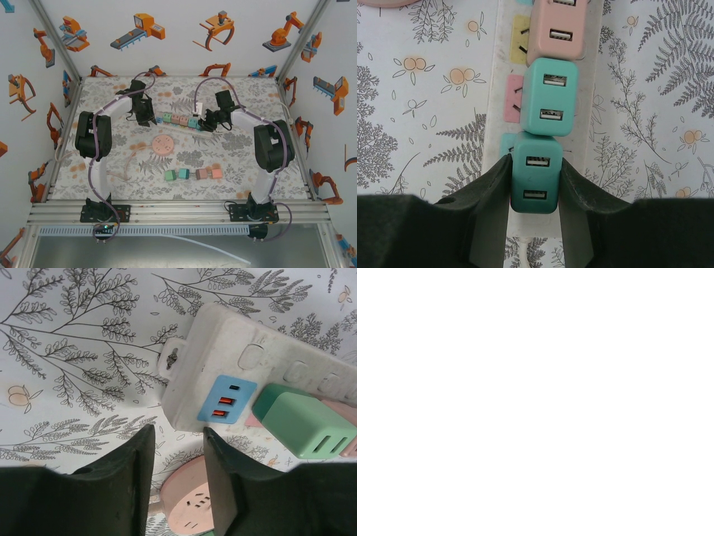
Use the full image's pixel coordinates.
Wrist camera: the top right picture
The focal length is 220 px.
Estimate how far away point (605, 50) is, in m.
0.196
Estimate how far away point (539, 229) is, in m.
0.169
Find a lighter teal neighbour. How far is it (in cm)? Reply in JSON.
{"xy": [552, 102], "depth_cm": 12.1}
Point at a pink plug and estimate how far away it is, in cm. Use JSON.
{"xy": [556, 33], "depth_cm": 12.1}
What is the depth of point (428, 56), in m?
0.174
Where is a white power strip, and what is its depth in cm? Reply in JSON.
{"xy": [590, 84], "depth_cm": 17.5}
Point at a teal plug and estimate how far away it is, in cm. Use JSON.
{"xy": [535, 167], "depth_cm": 12.2}
